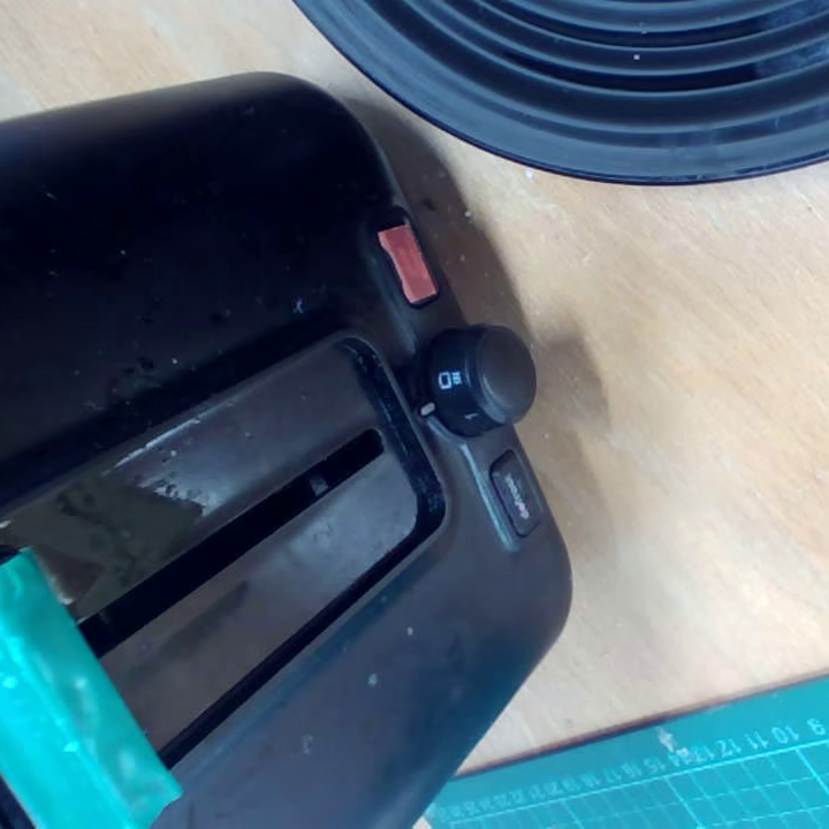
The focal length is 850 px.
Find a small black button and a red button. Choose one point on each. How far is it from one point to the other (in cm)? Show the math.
Small black button: at (517, 491), depth ≈ 31.0 cm
Red button: at (398, 240), depth ≈ 28.2 cm
Gap in the image plane ≈ 9.3 cm
Depth gap = 31.0 − 28.2 = 2.8 cm
Distance = √(gap in the image plane² + depth gap²) = √(9.3² + 2.8²) = 9.7 cm
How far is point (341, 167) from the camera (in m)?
0.28
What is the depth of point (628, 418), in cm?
32.9
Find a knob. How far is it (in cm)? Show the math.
Location: (480, 366)
Edge pixels: (429, 393), (532, 360)
Apparent size = √((532 − 429)² + (393 − 360)²) = 108 px
Physical size ≈ 3.7 cm
Distance from the camera = focal length × physical size ÷ apparent size = 850 × 3.7 ÷ 108 = 29.1 cm
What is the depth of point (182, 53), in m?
0.37
